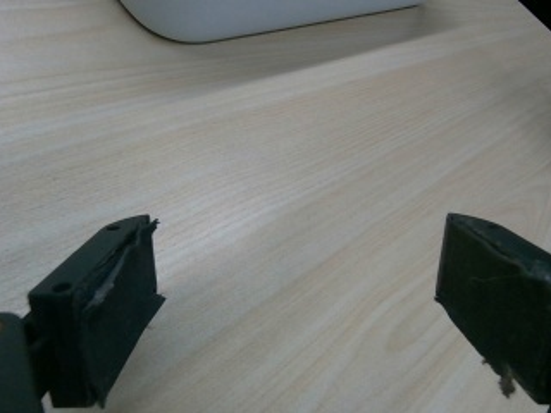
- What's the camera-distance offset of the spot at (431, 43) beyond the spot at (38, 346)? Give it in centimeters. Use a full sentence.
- The spot at (431, 43) is farther from the camera than the spot at (38, 346) by 26.2 cm.
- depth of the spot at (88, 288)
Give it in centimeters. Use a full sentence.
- The photo places the spot at (88, 288) at a depth of 6.4 cm.
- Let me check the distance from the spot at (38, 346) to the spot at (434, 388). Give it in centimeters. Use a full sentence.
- The distance of the spot at (38, 346) from the spot at (434, 388) is about 14.6 cm.
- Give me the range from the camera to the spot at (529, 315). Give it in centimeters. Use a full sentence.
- Seen from the camera, the spot at (529, 315) lies at a depth of 6.8 cm.
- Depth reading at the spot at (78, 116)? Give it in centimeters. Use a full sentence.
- The camera is separated from the spot at (78, 116) by 14.4 cm.
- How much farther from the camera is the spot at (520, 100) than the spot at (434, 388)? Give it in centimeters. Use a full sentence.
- With the spot at (434, 388) set to zero depth, the spot at (520, 100) sits at 19.1 cm.
